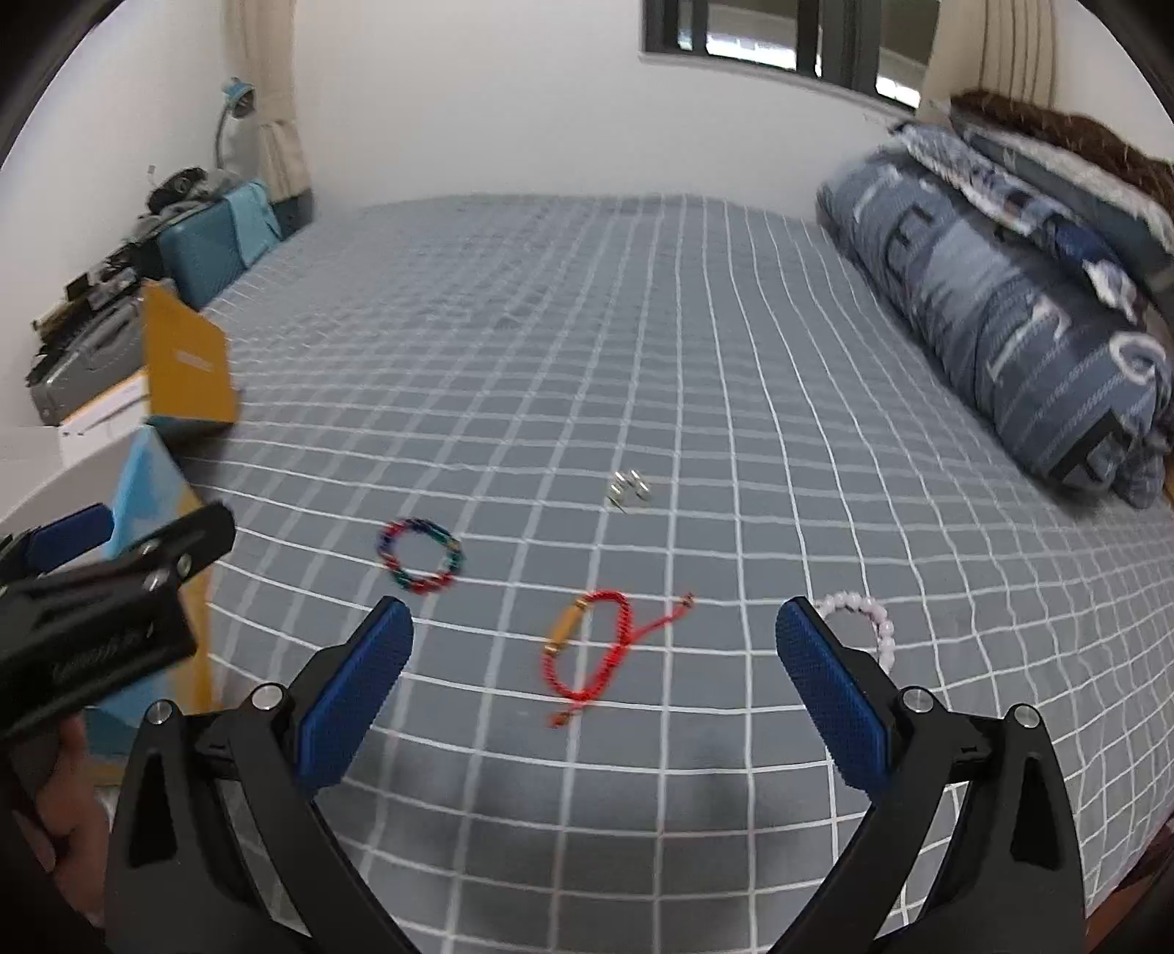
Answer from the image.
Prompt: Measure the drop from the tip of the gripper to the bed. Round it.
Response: 5 inches

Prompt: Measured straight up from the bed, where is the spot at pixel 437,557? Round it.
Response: 0 inches

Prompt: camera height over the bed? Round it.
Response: 10 inches

